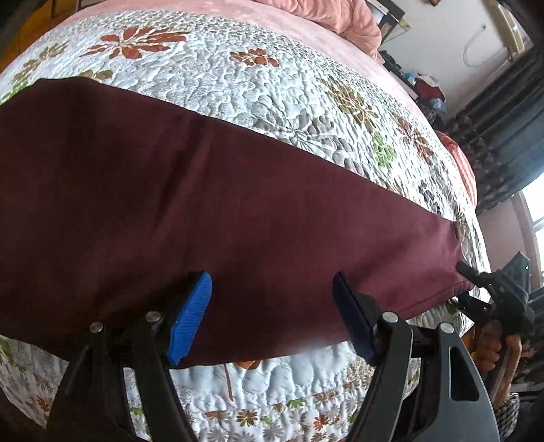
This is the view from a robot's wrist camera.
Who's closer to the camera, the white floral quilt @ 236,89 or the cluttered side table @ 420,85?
the white floral quilt

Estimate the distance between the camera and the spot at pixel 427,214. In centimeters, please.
approximately 25 centimeters

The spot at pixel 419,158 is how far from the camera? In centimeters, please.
approximately 37 centimeters

